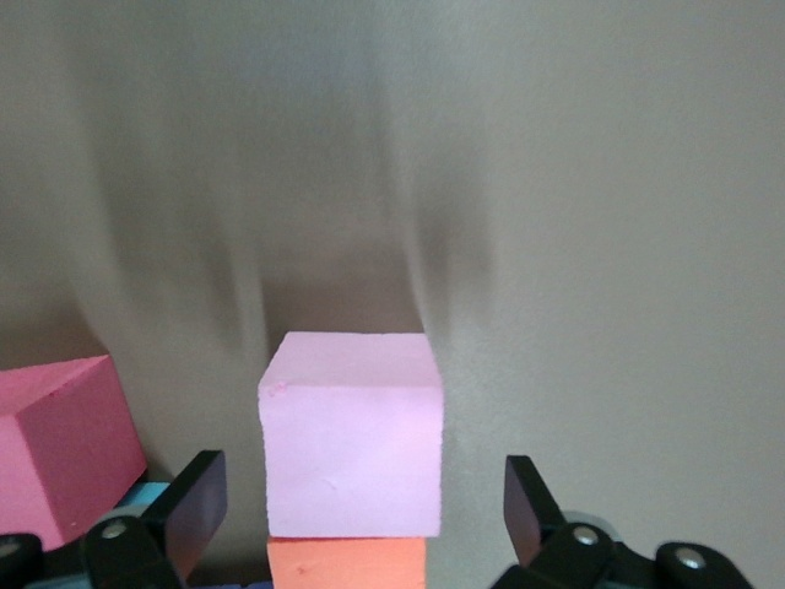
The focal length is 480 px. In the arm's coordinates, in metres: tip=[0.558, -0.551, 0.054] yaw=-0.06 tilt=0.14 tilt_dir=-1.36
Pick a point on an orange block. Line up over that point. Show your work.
Orange block: pixel (303, 563)
Going straight down, the gripper lands at: (366, 479)
Gap right in the image ≈ -0.025 m
Gap up in the image ≈ -0.034 m
Image right, in the arm's axes = (cos(yaw), sin(yaw)) = (cos(-0.06), sin(-0.06)) = (0.998, -0.060)
Image up, in the arm's axes = (-sin(yaw), cos(yaw)) = (0.060, 0.998)
Move = gap right * image right + gap up * image up = -0.025 * (0.998, -0.060) + (-0.034) * (0.060, 0.998) = (-0.027, -0.032) m
Goal = tip + move = (0.558, -0.551) + (-0.027, -0.032) = (0.531, -0.583) m
Distance to move = sqrt((-0.027)^2 + (-0.032)^2) = 0.042 m
Lined up before moving (within 0.02 m)? 0.042 >= 0.02, so no
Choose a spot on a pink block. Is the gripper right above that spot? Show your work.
Pink block: pixel (350, 401)
Going straight down, the gripper lands at: (366, 479)
Gap right in the image ≈ -0.004 m
Gap up in the image ≈ 0.033 m
Image right, in the arm's axes = (cos(yaw), sin(yaw)) = (cos(-0.06), sin(-0.06)) = (0.998, -0.060)
Image up, in the arm's axes = (-sin(yaw), cos(yaw)) = (0.060, 0.998)
Move = gap right * image right + gap up * image up = -0.004 * (0.998, -0.060) + 0.033 * (0.060, 0.998) = (-0.002, 0.033) m
Goal = tip + move = (0.558, -0.551) + (-0.002, 0.033) = (0.556, -0.518) m
Distance to move = sqrt((-0.002)^2 + 0.033^2) = 0.033 m
Lined up (within 0.02 m)? 0.033 >= 0.02, so no
